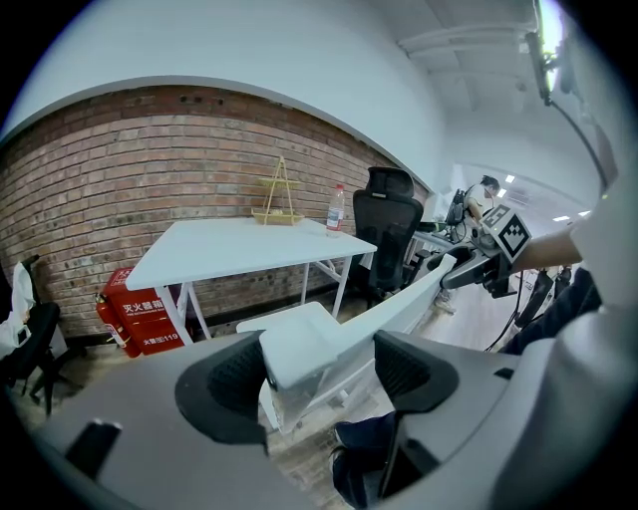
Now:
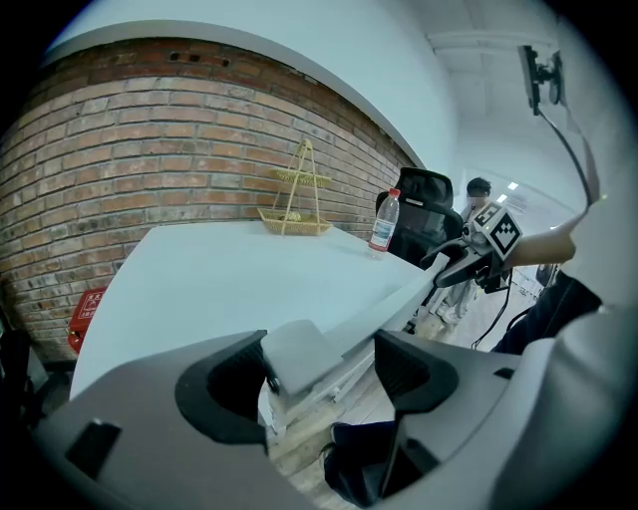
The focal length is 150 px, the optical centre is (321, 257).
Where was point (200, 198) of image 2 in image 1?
[210, 201]
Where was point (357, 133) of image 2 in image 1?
[331, 144]
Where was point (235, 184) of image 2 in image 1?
[234, 191]
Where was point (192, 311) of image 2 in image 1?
[204, 251]
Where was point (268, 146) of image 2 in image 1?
[257, 162]
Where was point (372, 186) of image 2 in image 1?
[349, 186]
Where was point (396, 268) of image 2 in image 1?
[346, 243]
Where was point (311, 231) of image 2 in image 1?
[287, 221]
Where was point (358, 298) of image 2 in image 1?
[298, 251]
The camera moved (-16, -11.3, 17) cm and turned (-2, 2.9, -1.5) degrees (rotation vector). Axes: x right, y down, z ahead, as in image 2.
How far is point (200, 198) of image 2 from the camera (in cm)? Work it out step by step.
In image 1: (210, 201)
Lens distortion: too large to triangulate
Depth by eye ≈ 44.6 cm
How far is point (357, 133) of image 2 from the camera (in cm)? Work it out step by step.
In image 1: (331, 144)
Lens distortion: too large to triangulate
Depth by eye ≈ 72.5 cm
